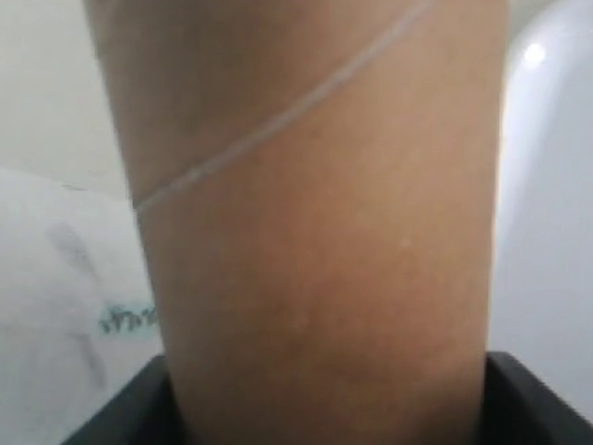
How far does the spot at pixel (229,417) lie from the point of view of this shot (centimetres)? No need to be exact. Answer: I'd say 9 cm.
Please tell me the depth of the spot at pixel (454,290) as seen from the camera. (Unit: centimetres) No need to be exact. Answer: I'd say 9 cm.
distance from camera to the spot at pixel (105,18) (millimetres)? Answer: 72 mm from the camera.
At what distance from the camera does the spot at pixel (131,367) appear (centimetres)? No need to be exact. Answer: 17 cm or so.
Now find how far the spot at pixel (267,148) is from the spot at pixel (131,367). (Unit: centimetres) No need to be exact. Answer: Around 12 cm, point to point.
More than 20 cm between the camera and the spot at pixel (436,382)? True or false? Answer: false
